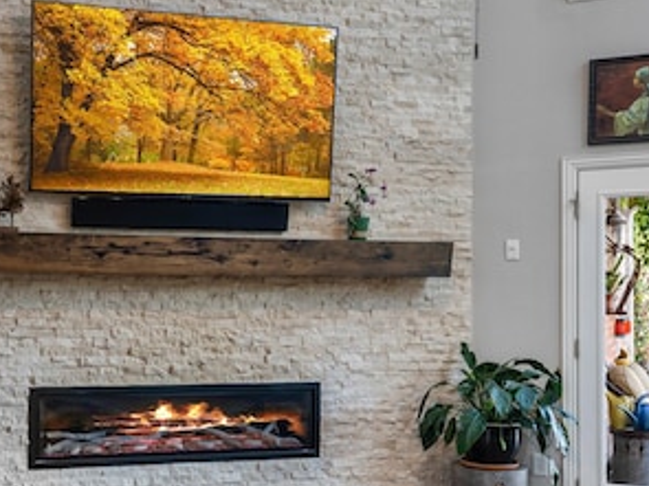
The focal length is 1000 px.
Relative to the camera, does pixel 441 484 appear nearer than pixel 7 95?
No

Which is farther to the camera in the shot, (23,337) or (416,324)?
(416,324)

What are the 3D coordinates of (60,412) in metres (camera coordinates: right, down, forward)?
(-1.31, 0.85, 4.87)

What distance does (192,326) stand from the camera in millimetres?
5177

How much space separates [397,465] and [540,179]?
1.75 m

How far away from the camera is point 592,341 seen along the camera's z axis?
562cm

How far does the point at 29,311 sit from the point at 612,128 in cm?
320

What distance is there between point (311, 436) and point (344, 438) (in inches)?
7.7

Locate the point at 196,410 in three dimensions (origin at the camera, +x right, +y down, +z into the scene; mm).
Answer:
(-662, 872, 5173)

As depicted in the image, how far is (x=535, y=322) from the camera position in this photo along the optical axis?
5.74 metres

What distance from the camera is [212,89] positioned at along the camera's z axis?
5155mm

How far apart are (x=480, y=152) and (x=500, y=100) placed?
308 mm

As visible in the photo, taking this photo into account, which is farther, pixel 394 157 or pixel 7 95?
pixel 394 157

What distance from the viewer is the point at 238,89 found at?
5.21 meters

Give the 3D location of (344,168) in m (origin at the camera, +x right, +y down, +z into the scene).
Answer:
(0.10, -0.40, 5.55)

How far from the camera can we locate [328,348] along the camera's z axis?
216 inches

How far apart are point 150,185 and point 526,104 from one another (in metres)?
2.18

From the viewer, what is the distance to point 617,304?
5.58 m

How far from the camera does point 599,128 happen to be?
5656 mm

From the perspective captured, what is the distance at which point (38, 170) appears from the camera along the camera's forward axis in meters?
4.79

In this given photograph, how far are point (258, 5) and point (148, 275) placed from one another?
155 cm
